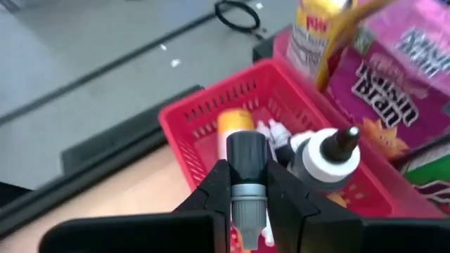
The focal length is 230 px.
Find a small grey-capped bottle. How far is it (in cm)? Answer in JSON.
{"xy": [246, 176], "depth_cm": 9.1}
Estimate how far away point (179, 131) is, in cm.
20.5
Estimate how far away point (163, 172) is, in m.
0.223
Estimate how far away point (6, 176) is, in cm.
114.0
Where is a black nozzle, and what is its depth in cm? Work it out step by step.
Location: (327, 156)
Edges: (332, 134), (352, 153)
Span in pixels = sqrt((352 - 332)**2 + (153 - 134)**2) = 28 px
True span ~ 1.3 cm
Depth = focal length * true span / span in pixels = 230 * 1.3 / 28 = 10.7 cm
